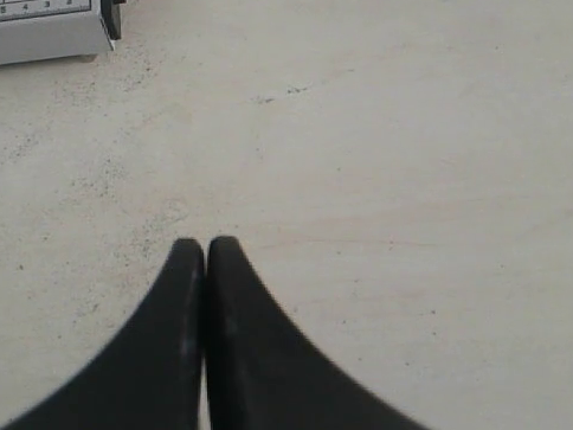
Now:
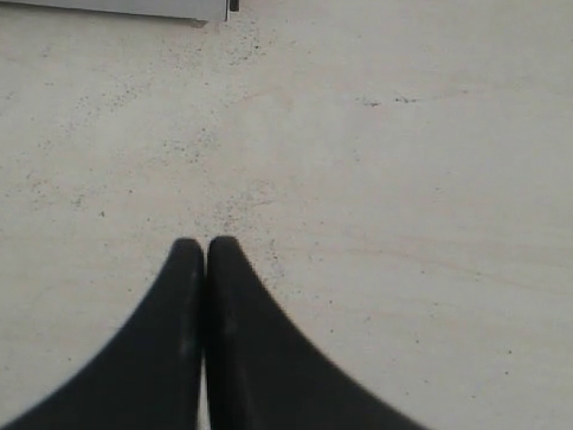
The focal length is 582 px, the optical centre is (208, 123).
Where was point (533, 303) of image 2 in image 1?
[447, 260]
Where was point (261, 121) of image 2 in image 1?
[163, 140]
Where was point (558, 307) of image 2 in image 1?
[472, 258]
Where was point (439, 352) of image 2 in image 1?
[367, 327]
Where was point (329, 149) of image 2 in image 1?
[233, 154]
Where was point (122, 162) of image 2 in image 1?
[34, 211]
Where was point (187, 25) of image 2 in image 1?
[77, 62]
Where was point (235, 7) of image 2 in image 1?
[115, 36]
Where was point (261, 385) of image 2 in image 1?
on the gripper
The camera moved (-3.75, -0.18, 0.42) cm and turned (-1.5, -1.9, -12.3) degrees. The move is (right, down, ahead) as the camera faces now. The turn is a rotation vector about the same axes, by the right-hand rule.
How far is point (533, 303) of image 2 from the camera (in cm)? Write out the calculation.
In image 1: (447, 260)
Lens distortion: small
With the camera's turn undone = (447, 260) rotated by (1.5, 1.9, 12.3) degrees = (434, 296)
Shift in x = 434 − 533 = -99 px
Pixels from centre = 434 − 208 = 226 px
Depth = (focal length × move right − pixels from centre × move ahead) / shift = (582 × (-3.75) − 226 × 0.42) / (-99) = (-2182.5 − 94.92) / (-99) = -2277.42 / (-99) = 23.0 cm
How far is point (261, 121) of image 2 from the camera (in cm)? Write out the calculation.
In image 1: (163, 140)
Lens distortion: small
With the camera's turn undone = (163, 140) rotated by (1.5, 1.9, 12.3) degrees = (181, 117)
Shift in x = 181 − 261 = -80 px
Pixels from centre = 181 − 208 = -27 px
Depth = (focal length × move right − pixels from centre × move ahead) / shift = (582 × (-3.75) − (-27) × 0.42) / (-80) = (-2182.5 − (-11.34)) / (-80) = -2171.16 / (-80) = 27.1 cm
